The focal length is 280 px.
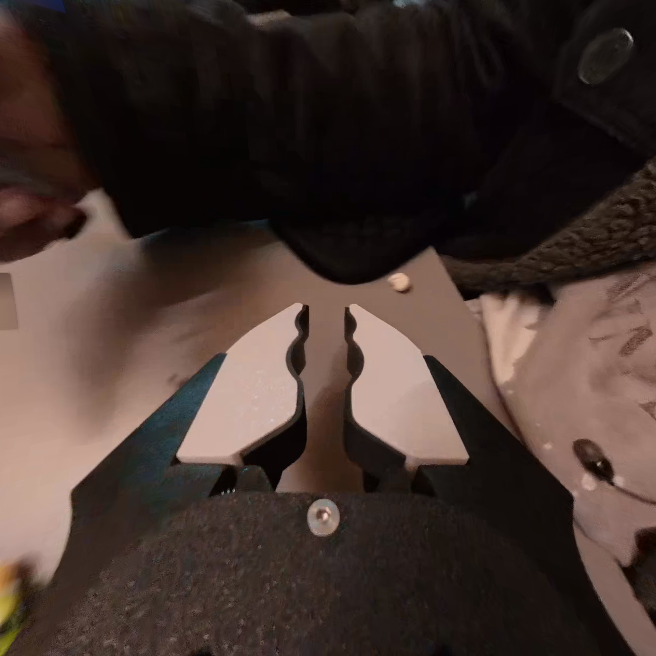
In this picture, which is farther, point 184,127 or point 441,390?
point 184,127

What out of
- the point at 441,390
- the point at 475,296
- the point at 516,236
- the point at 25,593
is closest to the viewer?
the point at 441,390

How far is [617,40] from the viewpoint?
11.8 centimetres

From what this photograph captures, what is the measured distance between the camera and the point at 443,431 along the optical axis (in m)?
0.069

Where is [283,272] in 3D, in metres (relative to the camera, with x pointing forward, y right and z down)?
(0.219, -0.036, -0.044)

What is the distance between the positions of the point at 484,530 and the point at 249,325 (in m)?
0.175

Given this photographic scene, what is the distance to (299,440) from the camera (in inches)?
2.98

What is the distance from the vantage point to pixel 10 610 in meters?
0.116

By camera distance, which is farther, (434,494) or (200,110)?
(200,110)

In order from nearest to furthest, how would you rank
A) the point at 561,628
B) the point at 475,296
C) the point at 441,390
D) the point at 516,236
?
the point at 561,628, the point at 441,390, the point at 516,236, the point at 475,296

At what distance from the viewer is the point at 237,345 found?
9.7 cm

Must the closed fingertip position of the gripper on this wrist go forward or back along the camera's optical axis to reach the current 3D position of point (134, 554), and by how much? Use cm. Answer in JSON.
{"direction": "back", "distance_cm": 9.9}

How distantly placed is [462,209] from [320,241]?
138mm

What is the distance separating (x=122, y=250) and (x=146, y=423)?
0.654 feet

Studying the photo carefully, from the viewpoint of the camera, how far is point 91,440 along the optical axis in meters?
0.157

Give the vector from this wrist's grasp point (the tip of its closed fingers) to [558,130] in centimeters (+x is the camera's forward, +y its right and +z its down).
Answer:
(0.5, 12.6, -9.8)

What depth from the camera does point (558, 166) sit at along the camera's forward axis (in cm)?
15.2

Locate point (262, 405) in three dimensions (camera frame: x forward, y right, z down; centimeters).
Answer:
(7.5, -1.8, 2.1)

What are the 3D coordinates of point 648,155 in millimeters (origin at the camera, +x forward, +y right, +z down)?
(117, 137, -73)

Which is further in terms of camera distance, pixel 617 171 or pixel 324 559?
pixel 617 171

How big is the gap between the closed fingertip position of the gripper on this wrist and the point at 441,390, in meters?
0.077

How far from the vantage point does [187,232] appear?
0.225 metres

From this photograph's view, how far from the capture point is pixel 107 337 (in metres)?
0.183

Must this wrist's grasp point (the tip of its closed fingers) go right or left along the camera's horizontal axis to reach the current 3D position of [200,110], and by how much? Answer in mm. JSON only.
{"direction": "left", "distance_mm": 65}

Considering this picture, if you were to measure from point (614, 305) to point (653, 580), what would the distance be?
5.58 inches

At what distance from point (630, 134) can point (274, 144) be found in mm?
174

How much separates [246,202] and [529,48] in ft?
0.628
